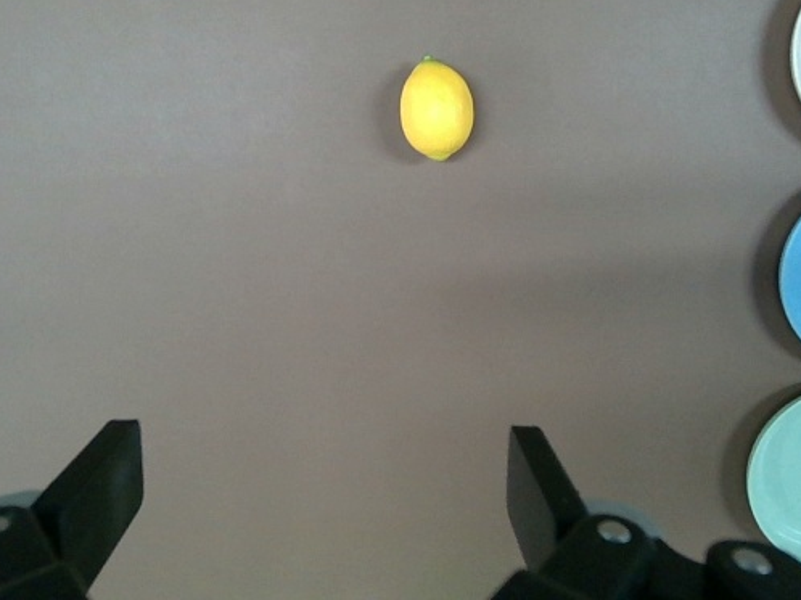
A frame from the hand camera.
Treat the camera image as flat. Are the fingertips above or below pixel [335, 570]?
Above.
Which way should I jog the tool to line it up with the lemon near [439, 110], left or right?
right
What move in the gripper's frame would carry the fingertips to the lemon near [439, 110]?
Right: 7.5 cm, up: 12.5 cm and forward: 39.6 cm.
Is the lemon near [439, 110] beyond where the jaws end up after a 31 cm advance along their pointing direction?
Yep.
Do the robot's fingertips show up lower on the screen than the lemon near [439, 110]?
Yep.
